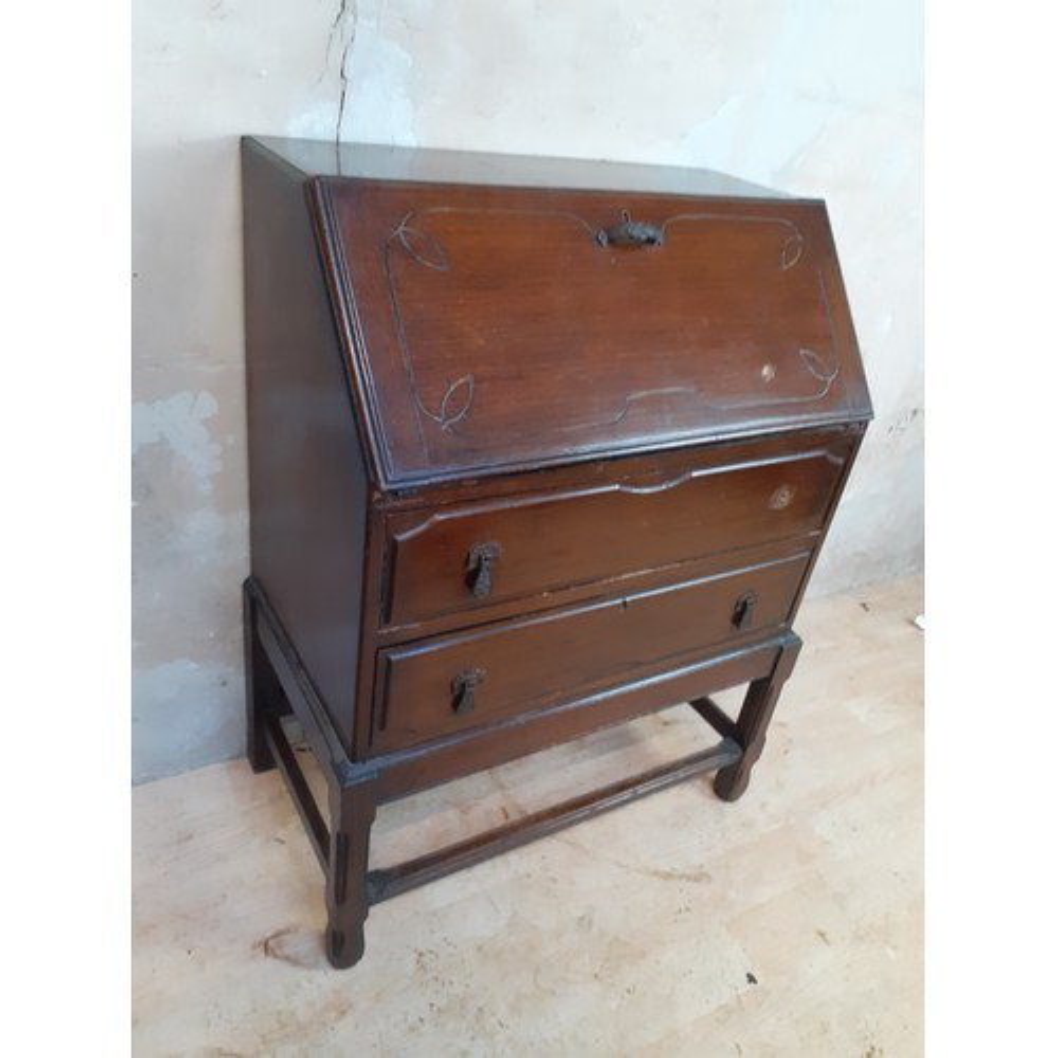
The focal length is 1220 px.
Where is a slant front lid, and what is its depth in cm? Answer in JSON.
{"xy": [582, 322], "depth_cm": 154.4}
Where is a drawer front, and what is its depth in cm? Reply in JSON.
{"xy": [599, 532], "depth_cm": 161.1}
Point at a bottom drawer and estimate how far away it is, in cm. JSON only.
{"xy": [572, 650], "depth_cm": 173.0}
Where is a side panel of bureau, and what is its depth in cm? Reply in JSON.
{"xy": [299, 436], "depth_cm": 160.5}
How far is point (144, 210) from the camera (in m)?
1.62
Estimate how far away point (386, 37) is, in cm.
164.3
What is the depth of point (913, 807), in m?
2.33
